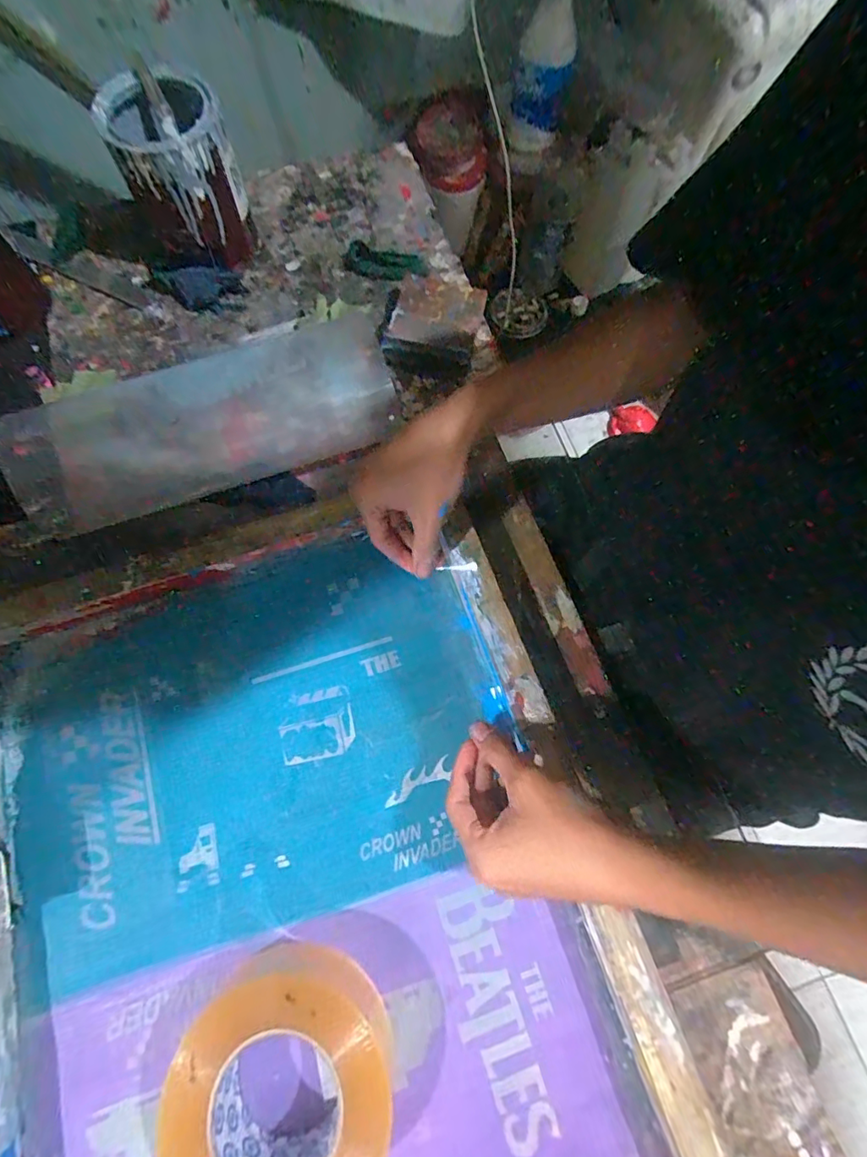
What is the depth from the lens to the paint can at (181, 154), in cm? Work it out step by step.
Edges: (136, 68), (236, 268)
True size parallel to the image plane ≈ 22.5 cm
Size in the image = √((236 - 136)² + (268 - 68)²) = 224 px
Focal length ≈ 500 px
Distance = focal length · true size / size in the image = 500 · 22.5 / 224 = 50.2 cm
